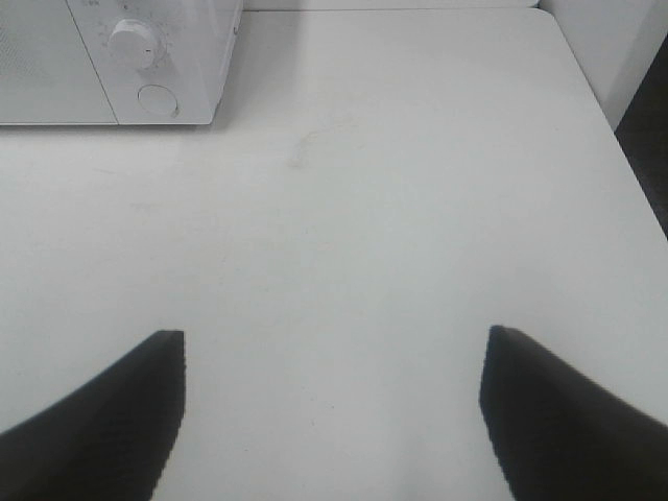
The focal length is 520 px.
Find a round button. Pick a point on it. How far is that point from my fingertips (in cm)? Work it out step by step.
Where the fingertips would meet: pixel (334, 365), depth ≈ 12.0 cm
Round button: pixel (157, 98), depth ≈ 46.5 cm
Forward = object depth - fingertip depth = 46.5 - 12.0 = 34.5 cm
Right of the fingertips ≈ -15.7 cm
Down from the fingertips ≈ -14.7 cm
Straight-line distance = √(forward² + right² + down²) = √(34.5² + (-15.7)² + (-14.7)²) = 40.7 cm
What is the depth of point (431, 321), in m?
0.374
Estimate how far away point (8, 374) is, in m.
0.354
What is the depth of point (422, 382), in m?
0.345
